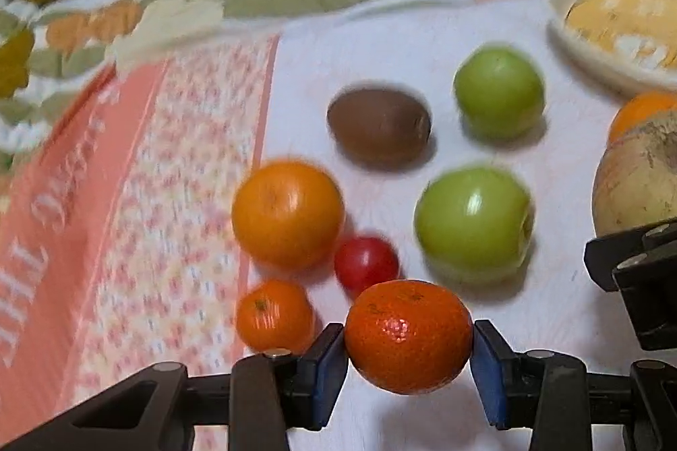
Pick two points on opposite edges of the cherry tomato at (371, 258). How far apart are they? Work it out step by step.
Real size ≈ 2.9 cm
Edge pixels: (335, 273), (394, 249)
Size in the image = sqrt((394 - 335)^2 + (273 - 249)^2) = 64 px
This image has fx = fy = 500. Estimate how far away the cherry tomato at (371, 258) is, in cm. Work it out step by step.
Depth = focal length * real size / size in the image = 500 * 2.9 / 64 = 22.7 cm
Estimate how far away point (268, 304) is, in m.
0.212
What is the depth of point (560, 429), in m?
0.075
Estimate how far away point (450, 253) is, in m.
0.215
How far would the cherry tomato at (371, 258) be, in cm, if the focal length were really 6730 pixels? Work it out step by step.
Depth = focal length * real size / size in the image = 6730 * 2.9 / 64 = 305.0 cm
